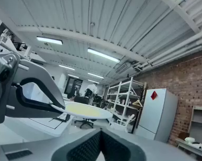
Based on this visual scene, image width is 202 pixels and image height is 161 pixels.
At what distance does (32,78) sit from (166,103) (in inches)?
65.57

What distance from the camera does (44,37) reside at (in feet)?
7.850

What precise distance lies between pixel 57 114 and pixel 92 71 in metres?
4.951

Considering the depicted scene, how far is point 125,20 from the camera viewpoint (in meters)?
1.611

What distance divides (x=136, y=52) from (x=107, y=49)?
1.096m

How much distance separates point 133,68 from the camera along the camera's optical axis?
123.86 inches

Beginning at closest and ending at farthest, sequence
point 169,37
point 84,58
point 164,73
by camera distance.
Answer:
point 169,37, point 164,73, point 84,58

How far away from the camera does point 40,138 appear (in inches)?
12.28

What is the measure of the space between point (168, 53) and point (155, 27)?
2.355 feet

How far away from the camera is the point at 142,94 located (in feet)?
7.998

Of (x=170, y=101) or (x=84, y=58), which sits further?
(x=84, y=58)

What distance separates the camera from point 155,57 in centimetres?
196.0

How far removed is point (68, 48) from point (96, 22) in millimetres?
2179

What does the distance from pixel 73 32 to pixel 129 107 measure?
10.146 feet

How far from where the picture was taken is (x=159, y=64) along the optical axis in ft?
6.823

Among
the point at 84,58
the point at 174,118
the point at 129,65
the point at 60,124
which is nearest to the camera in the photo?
the point at 60,124

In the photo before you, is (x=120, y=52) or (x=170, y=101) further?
(x=120, y=52)

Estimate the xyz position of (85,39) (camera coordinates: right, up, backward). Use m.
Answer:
(-0.487, 1.342, -2.453)

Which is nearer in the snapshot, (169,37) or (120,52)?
(169,37)

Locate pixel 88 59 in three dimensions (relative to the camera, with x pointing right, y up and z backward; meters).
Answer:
(-0.696, 1.175, -4.250)

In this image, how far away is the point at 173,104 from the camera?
1161 mm

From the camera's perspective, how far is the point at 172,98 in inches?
46.28

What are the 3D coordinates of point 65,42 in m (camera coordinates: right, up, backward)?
(-1.520, 1.673, -3.088)
